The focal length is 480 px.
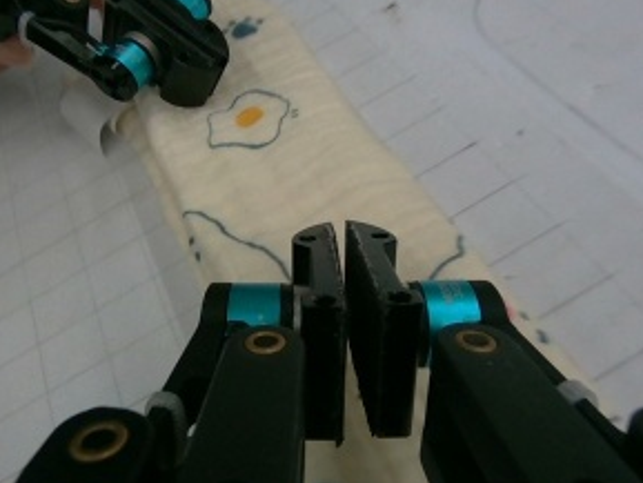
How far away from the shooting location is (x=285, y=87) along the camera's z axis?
0.610ft

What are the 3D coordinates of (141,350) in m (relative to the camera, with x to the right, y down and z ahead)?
(-0.060, 0.036, 0.156)

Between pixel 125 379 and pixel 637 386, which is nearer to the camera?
pixel 637 386

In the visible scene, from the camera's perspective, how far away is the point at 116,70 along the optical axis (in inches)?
5.71

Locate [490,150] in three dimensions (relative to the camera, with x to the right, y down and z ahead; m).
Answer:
(0.055, -0.030, 0.163)

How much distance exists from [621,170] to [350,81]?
0.097 m

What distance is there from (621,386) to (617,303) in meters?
0.022

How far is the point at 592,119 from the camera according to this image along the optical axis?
0.161 metres

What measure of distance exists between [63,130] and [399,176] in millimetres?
161

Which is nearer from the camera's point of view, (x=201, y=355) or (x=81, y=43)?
(x=201, y=355)

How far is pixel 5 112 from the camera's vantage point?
23.7cm

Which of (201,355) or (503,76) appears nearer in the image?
(201,355)

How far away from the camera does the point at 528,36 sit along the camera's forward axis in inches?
7.11

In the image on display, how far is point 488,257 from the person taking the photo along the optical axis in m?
0.146

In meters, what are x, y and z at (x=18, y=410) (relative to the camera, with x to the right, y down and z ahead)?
(-0.103, 0.057, 0.155)

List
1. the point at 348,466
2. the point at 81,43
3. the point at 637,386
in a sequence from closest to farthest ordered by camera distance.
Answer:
the point at 348,466 < the point at 637,386 < the point at 81,43

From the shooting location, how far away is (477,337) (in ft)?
0.234

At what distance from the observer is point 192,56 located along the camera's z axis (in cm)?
15.9

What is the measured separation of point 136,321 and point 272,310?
3.84 inches

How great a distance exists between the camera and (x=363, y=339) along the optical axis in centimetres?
8.9

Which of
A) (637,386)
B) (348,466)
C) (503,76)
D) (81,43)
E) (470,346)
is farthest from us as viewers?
(503,76)

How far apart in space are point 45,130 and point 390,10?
16.7cm
